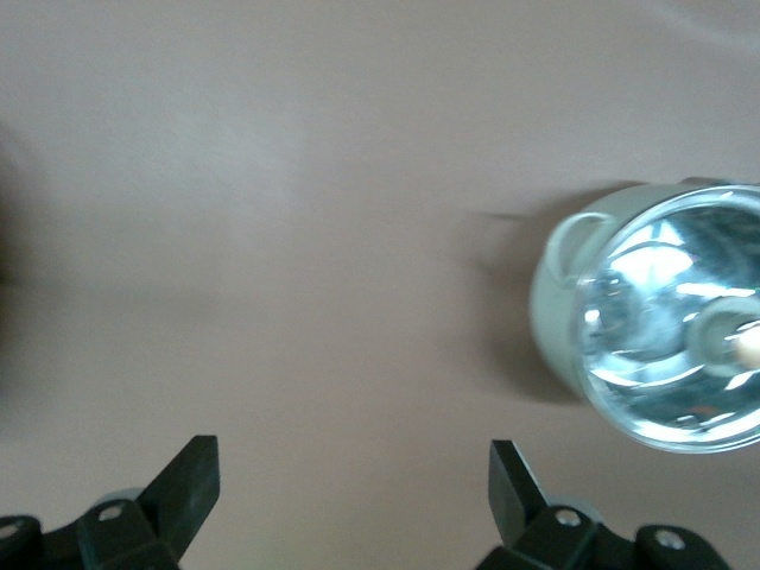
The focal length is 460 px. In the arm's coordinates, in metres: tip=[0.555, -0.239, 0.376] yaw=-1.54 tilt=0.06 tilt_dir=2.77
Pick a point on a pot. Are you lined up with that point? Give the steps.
Pot: at (653, 321)
Where the gripper would land: (382, 296)
Offset right in the picture: about 0.289 m
Offset up in the picture: about -0.022 m
Picture right, in the arm's axes = (cos(yaw), sin(yaw)) = (cos(-1.54), sin(-1.54)) = (0.031, -1.000)
Picture up, in the arm's axes = (-sin(yaw), cos(yaw)) = (1.000, 0.031)
Move = offset right * picture right + offset up * picture up = 0.289 * (0.031, -1.000) + (-0.022) * (1.000, 0.031) = (-0.013, -0.290) m
New position = tip + move = (0.555, -0.239) + (-0.013, -0.290) = (0.542, -0.529) m
Distance to move = sqrt((-0.013)^2 + (-0.290)^2) = 0.290 m
Lined up (within 0.02 m)? 0.290 >= 0.02, so no
